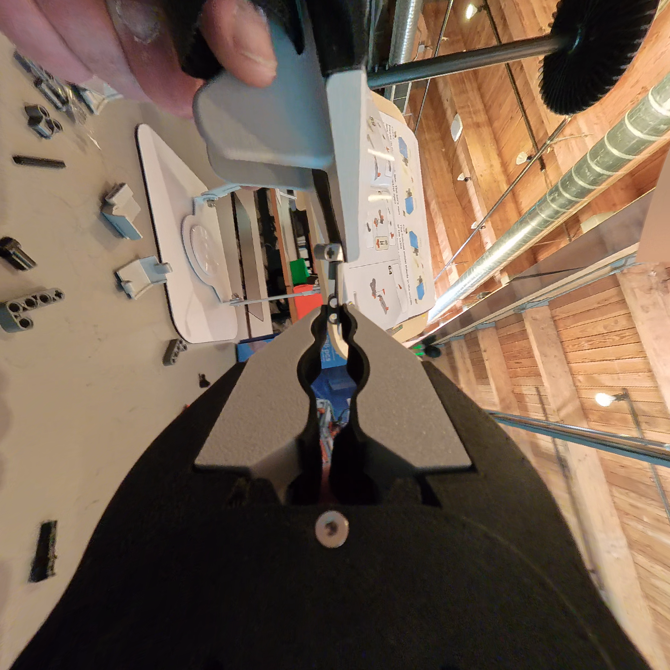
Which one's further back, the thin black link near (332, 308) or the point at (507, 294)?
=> The point at (507, 294), it's more distant.
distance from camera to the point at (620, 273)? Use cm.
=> The point at (620, 273) sits about 218.7 cm away.
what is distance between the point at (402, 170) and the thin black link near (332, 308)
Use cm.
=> About 37.3 cm.
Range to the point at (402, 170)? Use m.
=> Maybe 0.413 m.
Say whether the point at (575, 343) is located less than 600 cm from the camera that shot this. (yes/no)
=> Yes
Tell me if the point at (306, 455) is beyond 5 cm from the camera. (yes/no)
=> Yes
